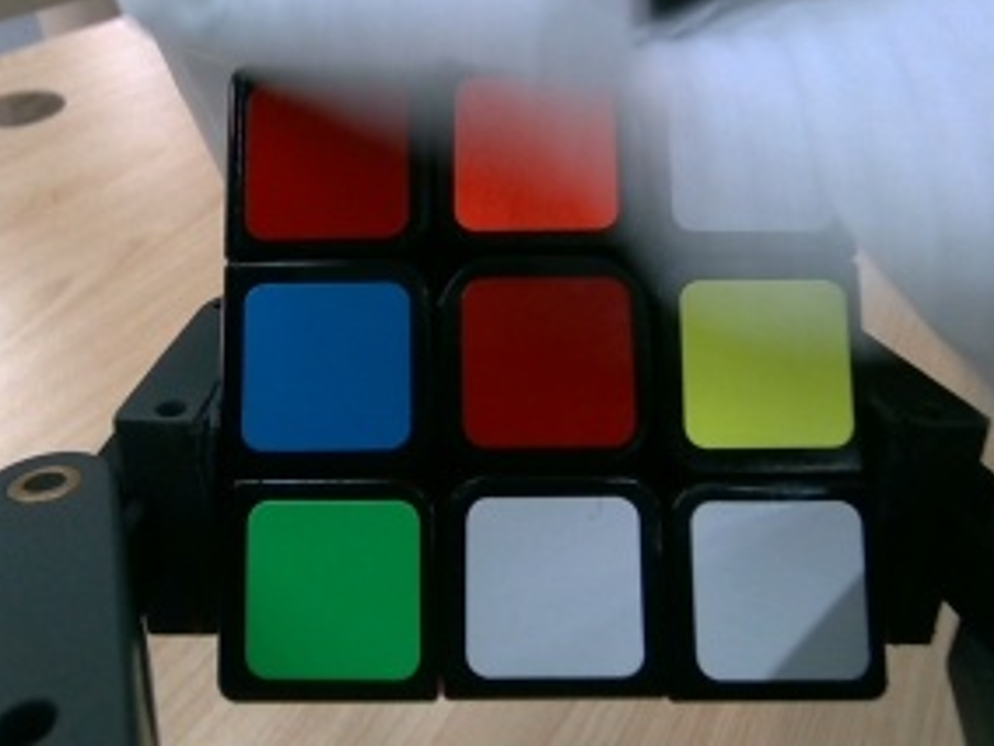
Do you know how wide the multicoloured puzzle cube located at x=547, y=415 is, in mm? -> 59 mm
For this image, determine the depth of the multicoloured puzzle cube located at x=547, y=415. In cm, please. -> 7 cm
